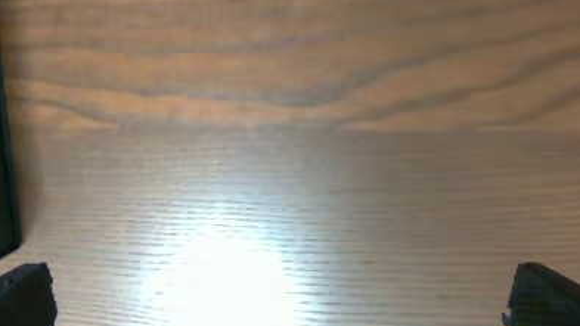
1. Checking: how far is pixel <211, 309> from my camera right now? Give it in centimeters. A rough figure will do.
31 cm
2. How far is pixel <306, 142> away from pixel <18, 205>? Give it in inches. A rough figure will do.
8 in
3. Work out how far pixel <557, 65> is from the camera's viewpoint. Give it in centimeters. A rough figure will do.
26 cm
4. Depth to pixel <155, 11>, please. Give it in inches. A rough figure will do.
11 in
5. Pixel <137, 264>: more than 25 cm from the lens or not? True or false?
True
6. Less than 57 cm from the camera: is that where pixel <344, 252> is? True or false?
True
